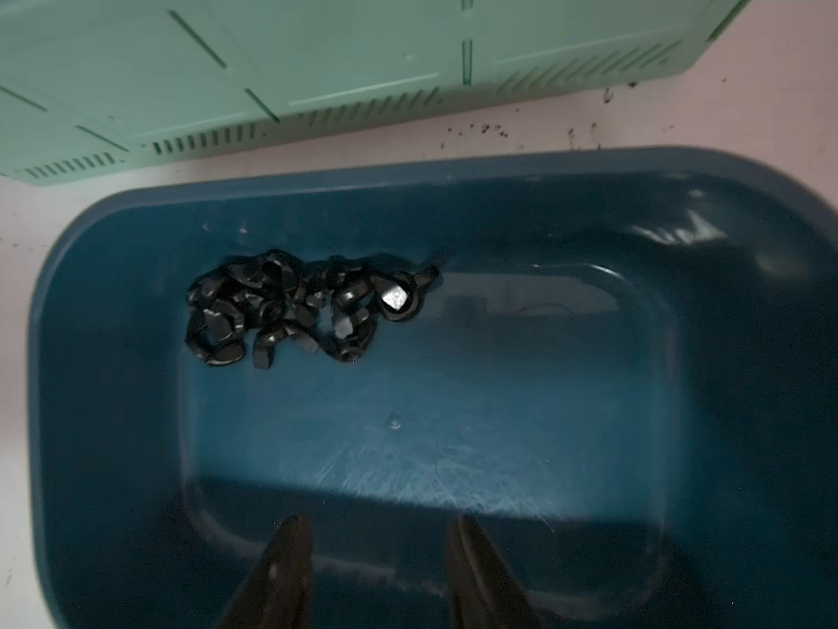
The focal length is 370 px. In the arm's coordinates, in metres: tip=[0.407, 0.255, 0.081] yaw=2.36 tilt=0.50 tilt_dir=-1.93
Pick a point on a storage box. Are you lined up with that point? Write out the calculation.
Storage box: pixel (45, 398)
Where the gripper would land: (423, 448)
Offset right in the picture ~ -0.129 m
Offset up in the picture ~ 0.027 m
Picture right, in the arm's axes = (cos(yaw), sin(yaw)) = (cos(2.36), sin(2.36)) = (-0.710, 0.704)
Picture up, in the arm's axes = (-sin(yaw), cos(yaw)) = (-0.704, -0.710)
Move = offset right * picture right + offset up * picture up = -0.129 * (-0.710, 0.704) + 0.027 * (-0.704, -0.710) = (0.073, -0.110) m
Goal = tip + move = (0.407, 0.255) + (0.073, -0.110) = (0.480, 0.145) m
Distance to move = sqrt(0.073**2 + (-0.110)**2) = 0.132 m
Lined up (within 0.02 m)? 0.132 >= 0.02, so no
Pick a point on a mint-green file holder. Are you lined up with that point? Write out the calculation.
Mint-green file holder: pixel (276, 69)
Where the gripper would land: (423, 448)
Offset right in the picture ~ -0.049 m
Offset up in the picture ~ 0.136 m
Picture right, in the arm's axes = (cos(yaw), sin(yaw)) = (cos(2.36), sin(2.36)) = (-0.710, 0.704)
Picture up, in the arm's axes = (-sin(yaw), cos(yaw)) = (-0.704, -0.710)
Move = offset right * picture right + offset up * picture up = -0.049 * (-0.710, 0.704) + 0.136 * (-0.704, -0.710) = (-0.061, -0.131) m
Goal = tip + move = (0.407, 0.255) + (-0.061, -0.131) = (0.346, 0.124) m
Distance to move = sqrt((-0.061)**2 + (-0.131)**2) = 0.145 m
Lined up (within 0.02 m)? 0.145 >= 0.02, so no
